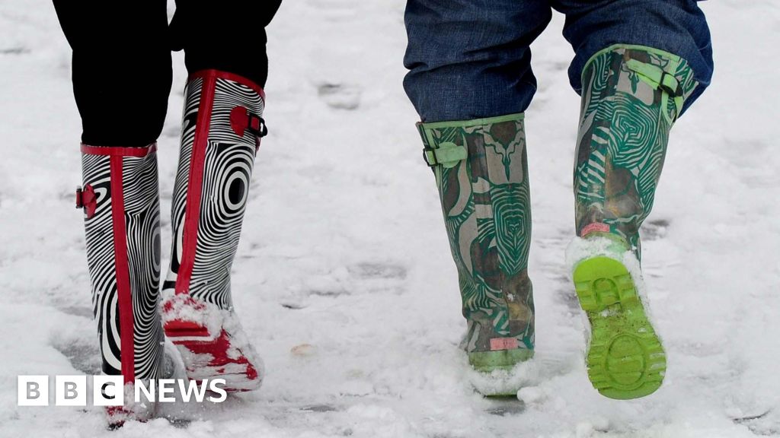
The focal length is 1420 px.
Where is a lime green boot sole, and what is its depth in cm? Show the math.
Location: (618, 331)
Edges: (596, 258), (638, 397)
Size in the image = √((638 − 596)² + (397 − 258)²) = 145 px
Actual size ≈ 17.3 cm
Distance = focal length × actual size ÷ size in the image = 1420 × 17.3 ÷ 145 = 169.4 cm
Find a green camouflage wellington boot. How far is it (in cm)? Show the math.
Location: (621, 207)
Edges: (612, 398), (628, 45)
Size in the image = √((628 − 612)² + (398 − 45)²) = 353 px
Actual size ≈ 43.1 cm
Distance = focal length × actual size ÷ size in the image = 1420 × 43.1 ÷ 353 = 173.4 cm
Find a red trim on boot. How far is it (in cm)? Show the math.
Location: (121, 270)
Edges: (107, 148), (130, 382)
Size in the image = √((130 − 107)² + (382 − 148)²) = 235 px
Actual size ≈ 30.0 cm
Distance = focal length × actual size ÷ size in the image = 1420 × 30.0 ÷ 235 = 181.3 cm
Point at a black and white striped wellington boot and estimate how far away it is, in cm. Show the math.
Location: (212, 226)
Edges: (204, 379), (218, 72)
Size in the image = √((218 − 204)² + (379 − 72)²) = 307 px
Actual size ≈ 39.7 cm
Distance = focal length × actual size ÷ size in the image = 1420 × 39.7 ÷ 307 = 183.6 cm
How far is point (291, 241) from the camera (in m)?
2.475
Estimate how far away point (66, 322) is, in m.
2.160
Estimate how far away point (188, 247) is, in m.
1.807
